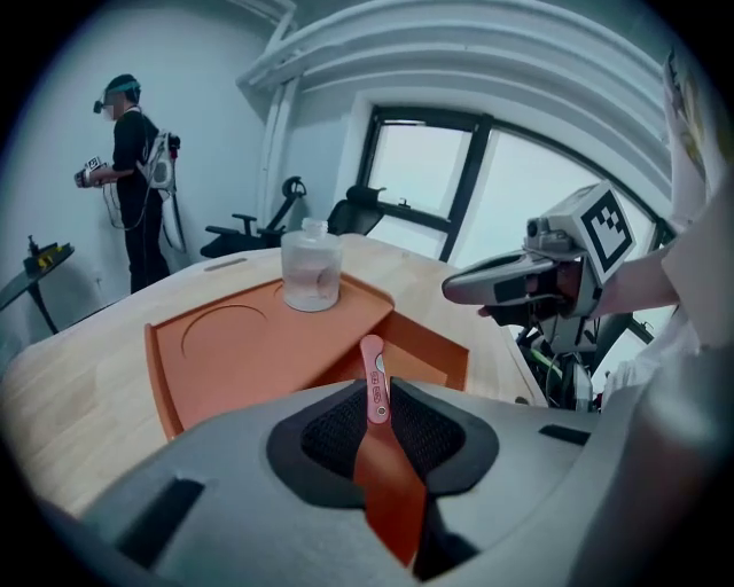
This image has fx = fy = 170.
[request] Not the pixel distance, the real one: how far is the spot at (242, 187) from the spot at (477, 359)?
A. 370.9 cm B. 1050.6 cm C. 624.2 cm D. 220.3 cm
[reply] D. 220.3 cm
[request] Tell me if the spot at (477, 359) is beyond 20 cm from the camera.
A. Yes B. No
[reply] A. Yes
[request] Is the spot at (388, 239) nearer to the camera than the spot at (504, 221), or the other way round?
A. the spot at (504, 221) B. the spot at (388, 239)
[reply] A. the spot at (504, 221)
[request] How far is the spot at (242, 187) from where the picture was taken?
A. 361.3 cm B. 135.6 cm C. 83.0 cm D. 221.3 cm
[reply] B. 135.6 cm
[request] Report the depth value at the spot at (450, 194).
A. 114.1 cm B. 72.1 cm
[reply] A. 114.1 cm
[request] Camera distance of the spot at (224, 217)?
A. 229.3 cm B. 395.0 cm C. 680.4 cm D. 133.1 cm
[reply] D. 133.1 cm
